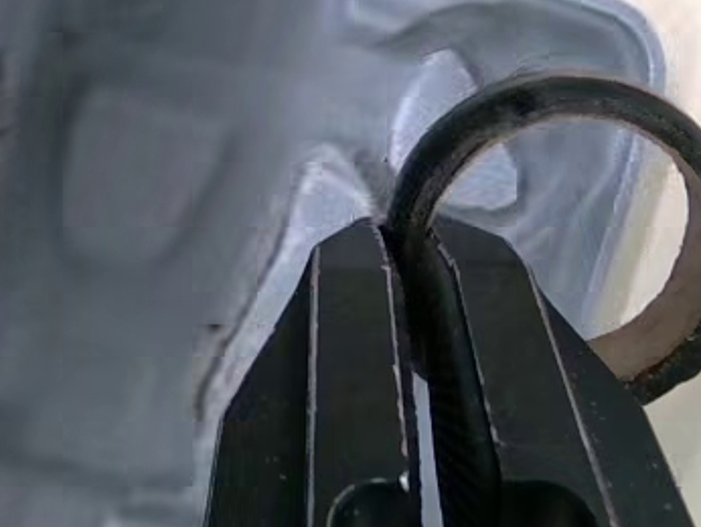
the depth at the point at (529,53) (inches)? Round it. 5 inches
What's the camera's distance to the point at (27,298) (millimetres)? 138 millimetres
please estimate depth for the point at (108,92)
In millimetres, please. 132 millimetres
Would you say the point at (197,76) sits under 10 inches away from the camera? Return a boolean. True
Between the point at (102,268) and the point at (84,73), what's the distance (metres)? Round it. 0.03 metres
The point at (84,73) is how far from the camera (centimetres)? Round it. 13 centimetres
